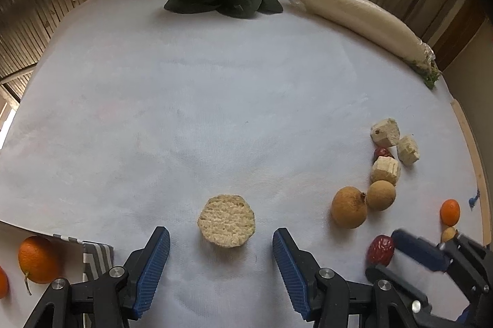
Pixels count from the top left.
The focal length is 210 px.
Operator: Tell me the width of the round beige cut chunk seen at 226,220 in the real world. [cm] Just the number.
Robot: 3.1
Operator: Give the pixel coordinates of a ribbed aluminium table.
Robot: Not visible
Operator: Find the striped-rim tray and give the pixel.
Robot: 93,259
